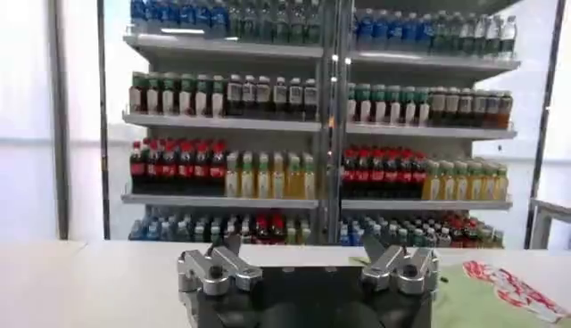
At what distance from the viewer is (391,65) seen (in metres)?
1.467

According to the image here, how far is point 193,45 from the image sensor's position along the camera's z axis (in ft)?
4.274

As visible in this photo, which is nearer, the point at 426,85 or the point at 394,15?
the point at 394,15

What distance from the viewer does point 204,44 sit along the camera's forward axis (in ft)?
4.286

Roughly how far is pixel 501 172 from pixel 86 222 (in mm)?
2468

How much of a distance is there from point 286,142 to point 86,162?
52.25 inches

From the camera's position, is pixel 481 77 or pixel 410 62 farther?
pixel 481 77

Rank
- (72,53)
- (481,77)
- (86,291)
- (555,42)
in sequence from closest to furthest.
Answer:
(86,291)
(555,42)
(481,77)
(72,53)

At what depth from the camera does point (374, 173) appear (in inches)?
55.90

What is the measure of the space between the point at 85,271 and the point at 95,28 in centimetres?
187.0

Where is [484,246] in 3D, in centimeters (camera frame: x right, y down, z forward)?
(100.1, 39.7, 147.2)

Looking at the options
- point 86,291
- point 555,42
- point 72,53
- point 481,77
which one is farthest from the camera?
point 72,53

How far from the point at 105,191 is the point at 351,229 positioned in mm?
1141

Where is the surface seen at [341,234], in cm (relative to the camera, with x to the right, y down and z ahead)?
(26.4, 32.2, 141.4)

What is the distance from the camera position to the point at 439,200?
1445 millimetres

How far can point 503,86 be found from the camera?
190.9 centimetres

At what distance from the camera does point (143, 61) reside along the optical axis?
5.583 ft

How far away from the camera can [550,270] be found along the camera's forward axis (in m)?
0.606

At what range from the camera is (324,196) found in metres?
1.329

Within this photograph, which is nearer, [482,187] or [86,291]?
[86,291]

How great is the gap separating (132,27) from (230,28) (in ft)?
1.419

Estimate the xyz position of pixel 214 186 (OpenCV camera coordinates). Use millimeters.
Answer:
(-335, 88, 1377)

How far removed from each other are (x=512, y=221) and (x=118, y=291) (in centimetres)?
241.3
